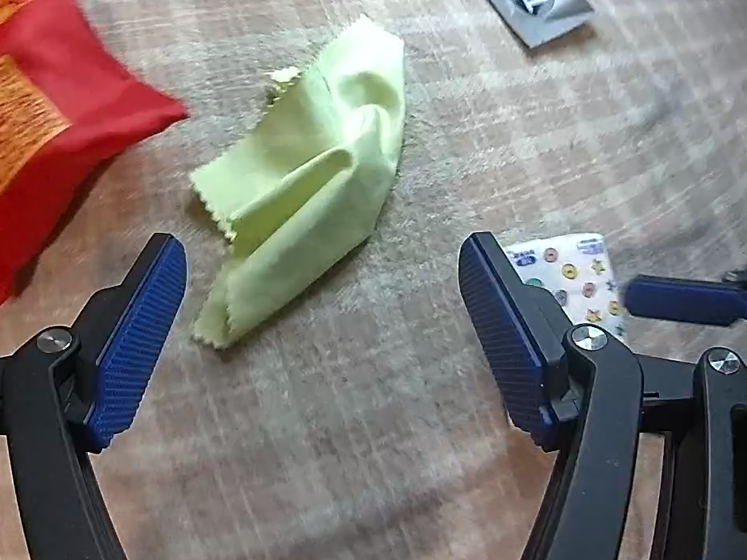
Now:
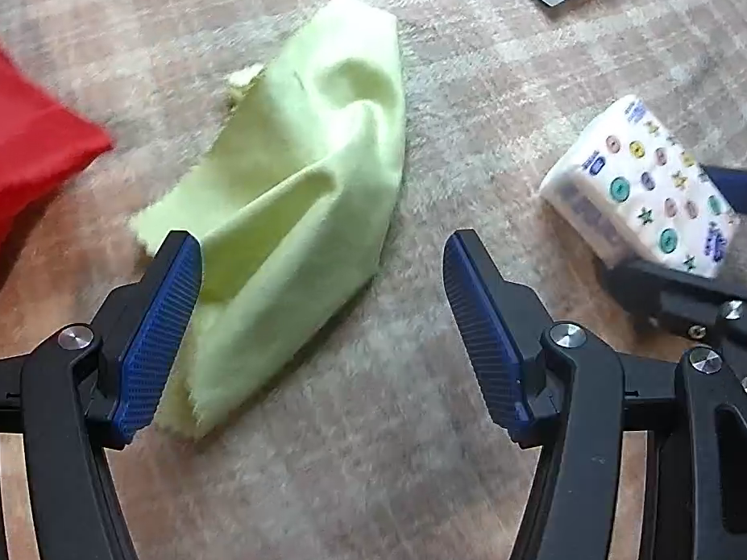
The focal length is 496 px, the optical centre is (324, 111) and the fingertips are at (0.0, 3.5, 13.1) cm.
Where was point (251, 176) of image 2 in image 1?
[283, 151]
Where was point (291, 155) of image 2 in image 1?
[317, 139]
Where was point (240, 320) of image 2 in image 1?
[271, 254]
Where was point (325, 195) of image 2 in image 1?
[344, 169]
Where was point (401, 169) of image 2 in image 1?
[397, 160]
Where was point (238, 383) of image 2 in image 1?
[263, 303]
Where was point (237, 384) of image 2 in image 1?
[263, 304]
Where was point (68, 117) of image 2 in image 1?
[148, 89]
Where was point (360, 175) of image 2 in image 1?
[368, 160]
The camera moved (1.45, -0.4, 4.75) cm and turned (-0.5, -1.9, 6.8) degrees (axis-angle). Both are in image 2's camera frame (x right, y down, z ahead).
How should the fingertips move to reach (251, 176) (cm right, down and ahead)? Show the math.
Same point in image 1: (283, 151)
Lens distortion: small
Corrected for the turn = (283, 151) rotated by (0.5, 1.9, -6.8) degrees = (304, 150)
Shift in x = 304 - 251 = 53 px
Pixels from centre = 304 - 324 = -20 px
Depth = (focal length * move right - pixels from centre * move ahead) / shift = (496 * 1.45 - (-20) * 4.75) / 53 = (719.2 - (-95)) / 53 = 814.2 / 53 = 15.4 cm
Right of the camera = (x - centre x) * depth / focal length = (251 - 324) * 15.4 / 496 = -2.3 cm
Down from the camera = (y - centre y) * depth / focal length = (176 - 111) * 15.4 / 496 = 2.0 cm
Offset = (right, down, depth) - fingertips = (-2.3, 2.0, 15.4) - (0.0, 3.5, 13.1) = (-2.3, -1.5, 2.3) cm
Would the fingertips close on that exact spot? no
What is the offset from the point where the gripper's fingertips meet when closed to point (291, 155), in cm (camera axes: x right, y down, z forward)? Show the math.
Same point in image 1: (317, 139)
Lens distortion: small
Corrected for the turn = (317, 139) rotated by (0.5, 1.9, -6.8) degrees = (337, 134)
Shift in x = 337 - 291 = 46 px
Pixels from centre = 337 - 324 = 13 px
Depth = (focal length * move right - pixels from centre * move ahead) / shift = (496 * 1.45 - 13 * 4.75) / 46 = (719.2 - 61.75) / 46 = 657.45 / 46 = 14.3 cm
Right of the camera = (x - centre x) * depth / focal length = (291 - 324) * 14.3 / 496 = -1.0 cm
Down from the camera = (y - centre y) * depth / focal length = (155 - 111) * 14.3 / 496 = 1.3 cm
Offset = (right, down, depth) - fingertips = (-1.0, 1.3, 14.3) - (0.0, 3.5, 13.1) = (-1.0, -2.2, 1.2) cm
Would the fingertips close on that exact spot? no
